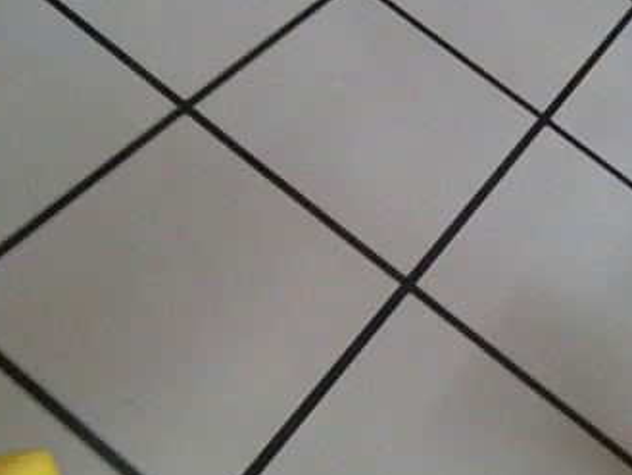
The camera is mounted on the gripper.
<question>distance from camera to the surface at column 72, row 325 in inches?</question>
<answer>9.1</answer>
<question>Can you tell me which is farther away, the surface at column 202, row 322 or the surface at column 275, row 68?</question>
<answer>surface at column 275, row 68</answer>
<question>Give me the direct distance from the surface at column 565, row 22 to the surface at column 79, row 156. [inches]</question>
<answer>8.5</answer>
<question>Can you tell how far the surface at column 79, row 156 is from the camera in inches?</question>
<answer>10.1</answer>
